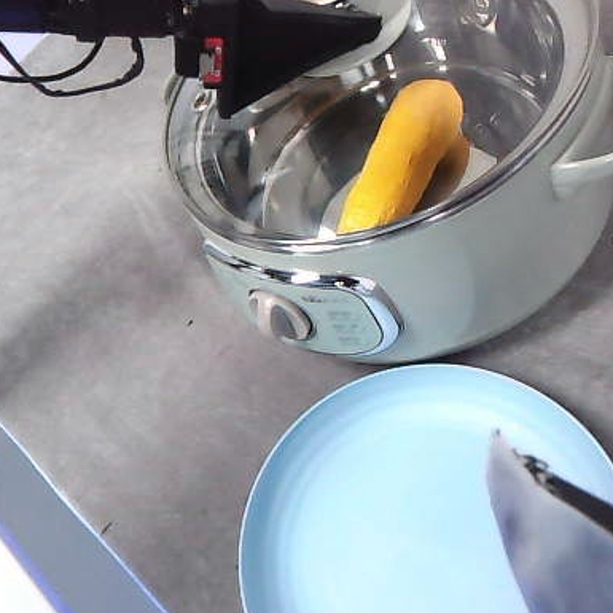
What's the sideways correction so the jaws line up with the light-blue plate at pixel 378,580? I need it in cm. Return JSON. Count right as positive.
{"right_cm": 7.0}
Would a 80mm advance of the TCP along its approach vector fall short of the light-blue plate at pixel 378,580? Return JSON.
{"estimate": true}
